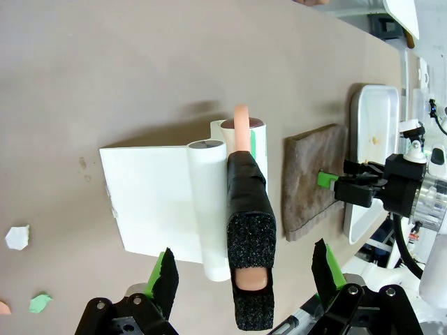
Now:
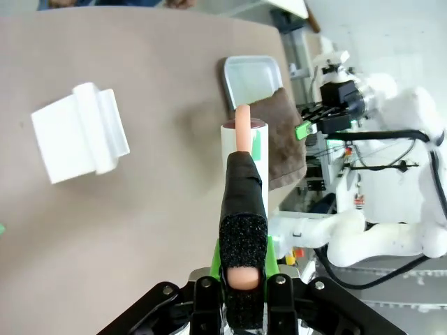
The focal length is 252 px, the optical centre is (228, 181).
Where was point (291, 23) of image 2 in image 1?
[387, 31]
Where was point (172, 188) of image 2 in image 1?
hidden
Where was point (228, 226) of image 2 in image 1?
on the gripper
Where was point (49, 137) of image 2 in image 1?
[128, 195]
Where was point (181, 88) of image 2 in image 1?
[309, 122]
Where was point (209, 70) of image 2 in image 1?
[339, 100]
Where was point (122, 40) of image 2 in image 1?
[251, 44]
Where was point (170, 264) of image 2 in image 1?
hidden
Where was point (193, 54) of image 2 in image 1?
[327, 77]
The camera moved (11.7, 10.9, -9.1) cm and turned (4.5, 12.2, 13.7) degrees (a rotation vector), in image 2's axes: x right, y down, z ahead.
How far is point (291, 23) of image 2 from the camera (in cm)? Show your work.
Same point in image 1: (387, 31)
Lens distortion: too large to triangulate
Depth by eye ≈ 284.5 cm
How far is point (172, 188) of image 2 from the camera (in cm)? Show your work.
Same point in image 1: hidden, so can't triangulate
Depth by eye ≈ 46.9 cm
